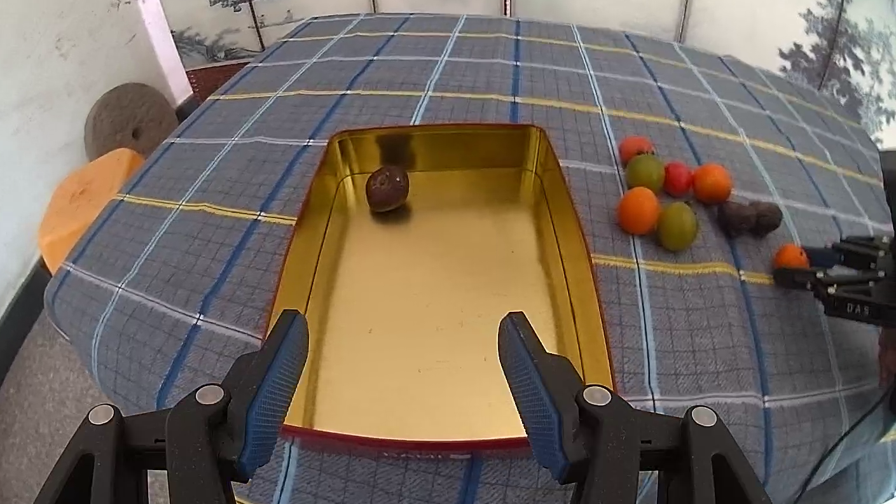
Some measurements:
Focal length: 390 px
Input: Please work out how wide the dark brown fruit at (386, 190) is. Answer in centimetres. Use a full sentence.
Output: From the image, the width of the dark brown fruit at (386, 190) is estimated at 3.4 centimetres.
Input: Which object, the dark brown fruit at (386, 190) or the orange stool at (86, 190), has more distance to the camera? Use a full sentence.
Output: Checking the dark brown fruit at (386, 190) against the orange stool at (86, 190), the farther from the camera turns out to be the orange stool.
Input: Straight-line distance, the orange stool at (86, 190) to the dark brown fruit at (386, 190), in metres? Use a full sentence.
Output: The segment joining the orange stool at (86, 190) and the dark brown fruit at (386, 190) has a length of 0.842 metres.
